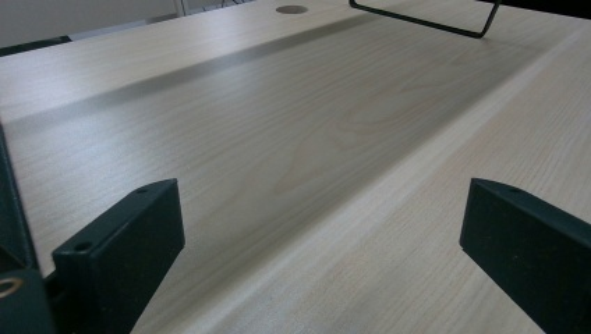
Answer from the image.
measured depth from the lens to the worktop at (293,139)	23 centimetres
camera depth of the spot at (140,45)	38 centimetres
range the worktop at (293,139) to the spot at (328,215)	8 centimetres
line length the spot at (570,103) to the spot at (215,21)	45 centimetres
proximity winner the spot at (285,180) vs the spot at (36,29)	the spot at (285,180)
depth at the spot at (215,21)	46 centimetres
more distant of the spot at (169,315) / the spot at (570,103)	the spot at (570,103)
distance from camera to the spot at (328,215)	18 centimetres
